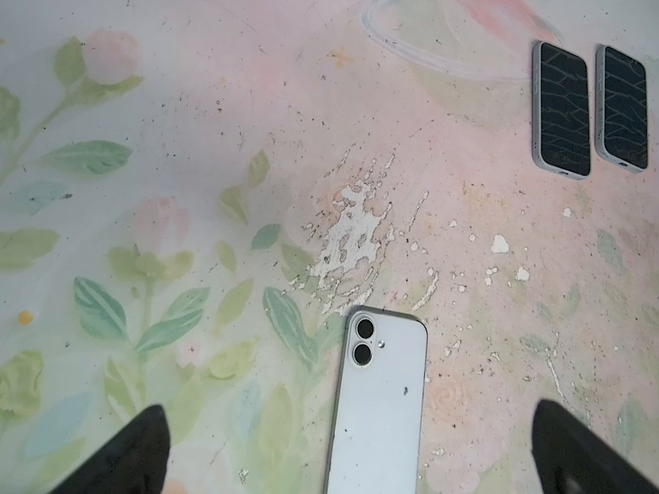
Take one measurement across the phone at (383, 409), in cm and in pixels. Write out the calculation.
Actual size ≈ 7.2 cm
Edges: (336, 404), (421, 414)
Size in the image = √((421 - 336)² + (414 - 404)²) = 86 px
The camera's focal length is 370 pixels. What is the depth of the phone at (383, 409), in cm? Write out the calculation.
Distance from the camera = focal length · actual size / size in the image = 370 · 7.2 / 86 = 31.0 cm
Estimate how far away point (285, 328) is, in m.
0.287
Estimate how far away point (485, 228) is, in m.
0.365
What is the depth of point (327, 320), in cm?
29.8
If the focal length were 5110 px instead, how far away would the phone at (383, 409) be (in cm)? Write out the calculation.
Distance from the camera = focal length · actual size / size in the image = 5110 · 7.2 / 86 = 427.8 cm
